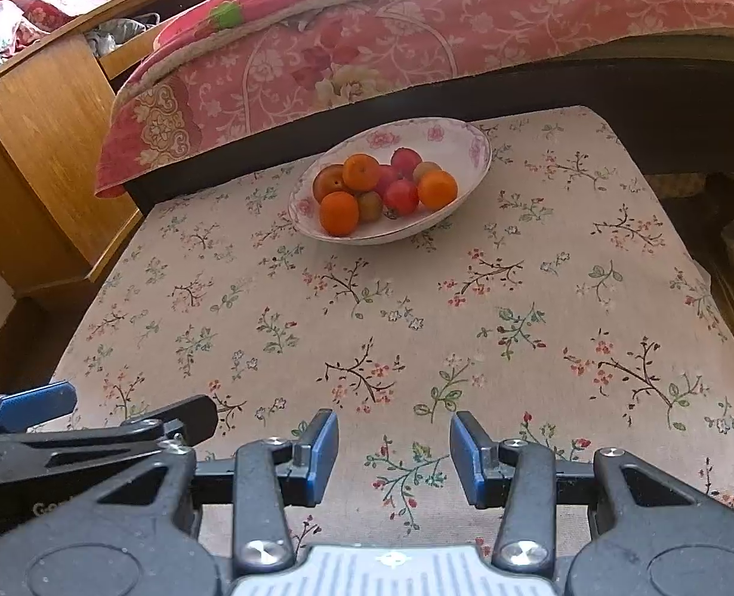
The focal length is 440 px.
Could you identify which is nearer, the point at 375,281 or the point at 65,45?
the point at 375,281

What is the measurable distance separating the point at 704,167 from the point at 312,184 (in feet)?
1.52

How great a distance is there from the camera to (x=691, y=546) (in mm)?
45

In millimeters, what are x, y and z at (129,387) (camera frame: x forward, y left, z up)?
(344, 208, -76)

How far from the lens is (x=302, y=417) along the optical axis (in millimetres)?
271

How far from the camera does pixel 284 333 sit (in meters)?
0.33

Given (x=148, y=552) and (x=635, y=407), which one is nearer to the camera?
(x=148, y=552)

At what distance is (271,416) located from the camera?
0.28m

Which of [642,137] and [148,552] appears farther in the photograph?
[642,137]

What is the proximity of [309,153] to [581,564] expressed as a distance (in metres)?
0.52

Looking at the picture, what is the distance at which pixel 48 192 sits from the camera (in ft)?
2.40

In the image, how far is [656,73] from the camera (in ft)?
1.16

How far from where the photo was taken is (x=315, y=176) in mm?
418

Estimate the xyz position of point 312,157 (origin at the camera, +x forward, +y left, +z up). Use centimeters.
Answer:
(49.8, 6.4, 16.4)

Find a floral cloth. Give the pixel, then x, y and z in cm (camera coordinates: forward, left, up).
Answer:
[508,321], at (26.5, -8.7, -1.4)

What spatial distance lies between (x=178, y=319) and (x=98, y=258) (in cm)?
65.9

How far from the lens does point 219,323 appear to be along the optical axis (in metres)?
0.36

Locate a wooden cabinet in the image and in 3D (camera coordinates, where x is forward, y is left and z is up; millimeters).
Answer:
[30, 154], at (682, 691, 300)

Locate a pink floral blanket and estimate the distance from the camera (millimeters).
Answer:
(448, 34), 390 millimeters

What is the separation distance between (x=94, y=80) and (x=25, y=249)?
430 millimetres
